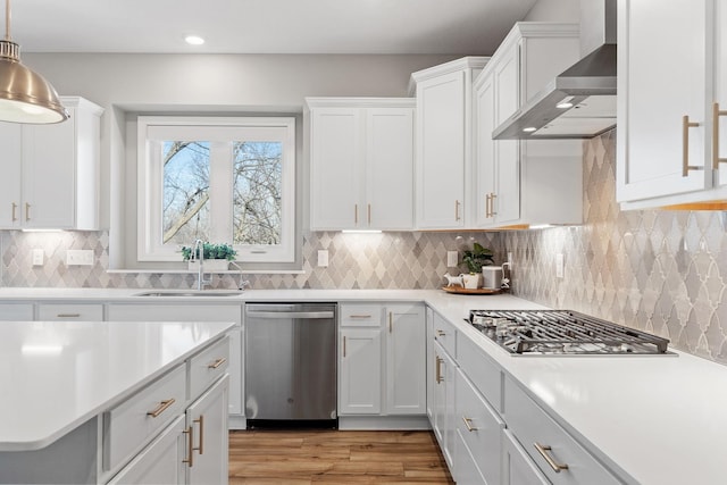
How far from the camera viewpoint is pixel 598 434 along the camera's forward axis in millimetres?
1003

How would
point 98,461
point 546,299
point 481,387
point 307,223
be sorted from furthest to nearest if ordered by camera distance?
point 307,223 → point 546,299 → point 481,387 → point 98,461

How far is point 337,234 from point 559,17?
6.96 feet

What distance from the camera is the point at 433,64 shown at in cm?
402

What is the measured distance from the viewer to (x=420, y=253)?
4035 millimetres

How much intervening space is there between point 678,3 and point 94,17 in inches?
137

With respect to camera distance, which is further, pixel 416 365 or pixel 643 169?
pixel 416 365

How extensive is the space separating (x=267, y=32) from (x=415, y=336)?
234 centimetres

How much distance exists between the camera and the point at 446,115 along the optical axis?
11.3 feet

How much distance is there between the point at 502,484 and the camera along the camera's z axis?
164 cm

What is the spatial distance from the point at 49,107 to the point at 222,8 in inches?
68.3

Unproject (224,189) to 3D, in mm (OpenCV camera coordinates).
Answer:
(-1151, -442, 4273)

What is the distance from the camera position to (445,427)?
274 centimetres

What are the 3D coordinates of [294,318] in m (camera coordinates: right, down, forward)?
(-0.46, 0.51, 3.44)

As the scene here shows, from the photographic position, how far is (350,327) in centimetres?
346

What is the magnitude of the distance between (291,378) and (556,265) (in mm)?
1835

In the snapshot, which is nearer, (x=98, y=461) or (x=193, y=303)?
(x=98, y=461)

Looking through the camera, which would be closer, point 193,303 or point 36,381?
point 36,381

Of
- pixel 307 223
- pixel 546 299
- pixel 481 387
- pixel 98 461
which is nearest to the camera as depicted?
pixel 98 461

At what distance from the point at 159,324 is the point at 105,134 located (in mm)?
2395

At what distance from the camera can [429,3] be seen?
10.5 ft

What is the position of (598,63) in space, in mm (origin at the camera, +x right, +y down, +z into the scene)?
(817, -625, 1799)

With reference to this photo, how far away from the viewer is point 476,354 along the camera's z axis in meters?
1.99
